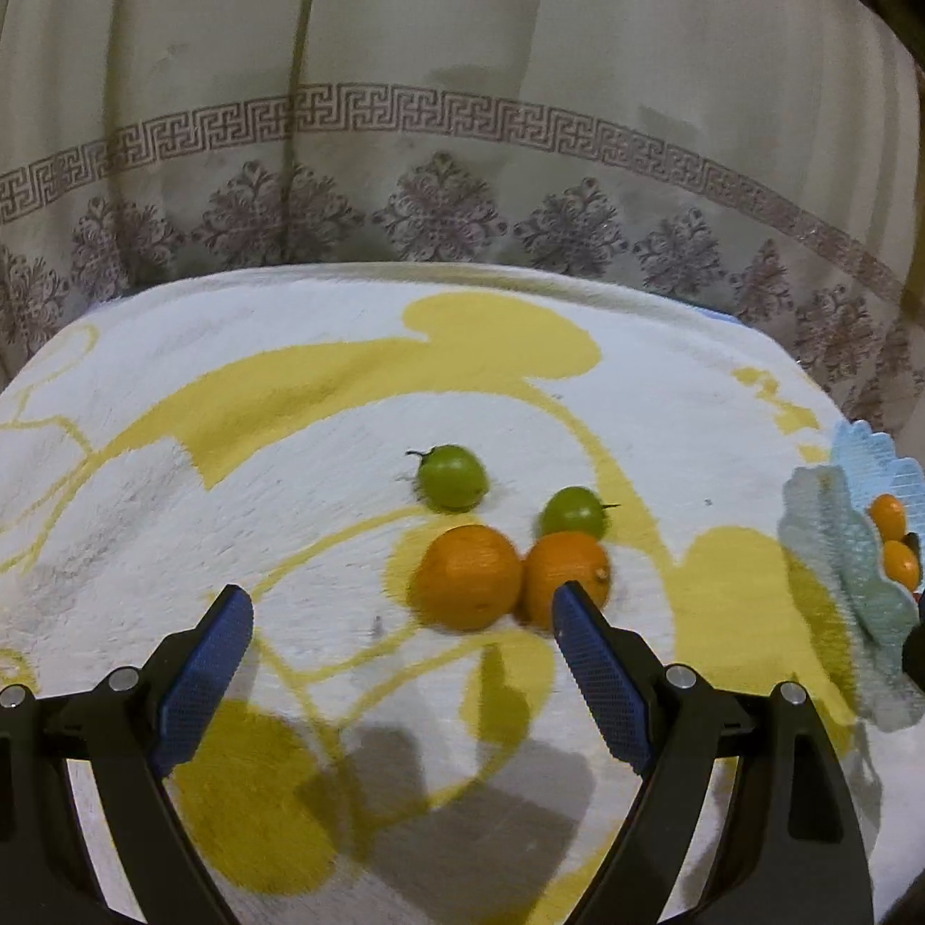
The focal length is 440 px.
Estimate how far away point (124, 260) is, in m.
0.39
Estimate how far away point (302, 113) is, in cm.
29.1
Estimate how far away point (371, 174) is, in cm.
35.3
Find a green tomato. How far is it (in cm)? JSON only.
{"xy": [451, 477], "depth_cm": 19.1}
